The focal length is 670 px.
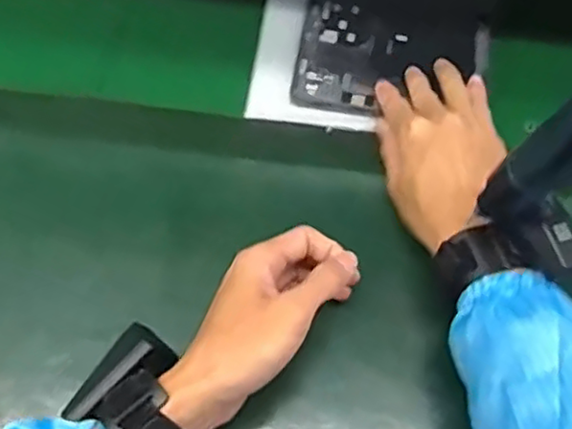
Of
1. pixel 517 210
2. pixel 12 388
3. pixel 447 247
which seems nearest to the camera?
pixel 517 210

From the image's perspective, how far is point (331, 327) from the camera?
1.579 ft

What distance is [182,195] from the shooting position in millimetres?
527

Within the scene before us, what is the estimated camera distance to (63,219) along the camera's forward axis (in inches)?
20.36

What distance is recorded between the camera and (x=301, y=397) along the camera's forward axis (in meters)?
0.459

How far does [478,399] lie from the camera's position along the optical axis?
14.85 inches

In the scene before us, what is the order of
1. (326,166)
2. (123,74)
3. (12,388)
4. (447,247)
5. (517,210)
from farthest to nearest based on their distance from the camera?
1. (123,74)
2. (326,166)
3. (12,388)
4. (447,247)
5. (517,210)

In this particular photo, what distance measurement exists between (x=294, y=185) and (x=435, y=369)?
173 mm

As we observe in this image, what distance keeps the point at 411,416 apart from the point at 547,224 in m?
0.163

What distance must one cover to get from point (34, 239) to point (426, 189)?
287mm

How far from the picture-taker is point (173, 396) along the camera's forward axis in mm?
367

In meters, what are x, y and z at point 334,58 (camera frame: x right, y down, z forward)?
(0.044, -0.135, 0.585)

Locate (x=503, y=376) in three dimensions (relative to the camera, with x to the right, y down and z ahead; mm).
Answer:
(120, 89, 359)

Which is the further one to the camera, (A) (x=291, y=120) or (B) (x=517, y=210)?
(A) (x=291, y=120)

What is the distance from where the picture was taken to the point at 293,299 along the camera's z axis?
1.271 feet

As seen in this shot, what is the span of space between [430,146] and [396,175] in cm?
3.7

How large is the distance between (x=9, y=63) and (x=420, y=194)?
1.220 ft

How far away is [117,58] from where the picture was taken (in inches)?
23.14

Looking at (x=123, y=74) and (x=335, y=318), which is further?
(x=123, y=74)

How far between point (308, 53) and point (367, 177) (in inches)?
5.51

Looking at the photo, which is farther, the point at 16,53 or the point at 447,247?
the point at 16,53

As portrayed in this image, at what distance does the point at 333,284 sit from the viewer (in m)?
0.400

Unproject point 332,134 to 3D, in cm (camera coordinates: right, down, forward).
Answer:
(3.9, -6.4, 53.6)
